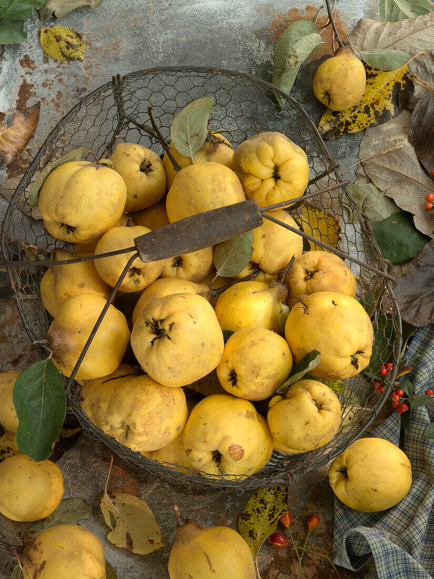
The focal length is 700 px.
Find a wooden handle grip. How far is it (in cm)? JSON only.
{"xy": [199, 231], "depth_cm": 56.5}
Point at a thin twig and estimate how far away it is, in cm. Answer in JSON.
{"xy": [162, 140], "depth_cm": 70.9}
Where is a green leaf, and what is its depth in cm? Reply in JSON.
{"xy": [39, 408], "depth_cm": 60.5}
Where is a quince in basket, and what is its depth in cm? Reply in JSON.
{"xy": [178, 339], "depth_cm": 57.2}
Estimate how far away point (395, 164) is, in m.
0.84
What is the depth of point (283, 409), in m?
0.60
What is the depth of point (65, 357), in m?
0.61
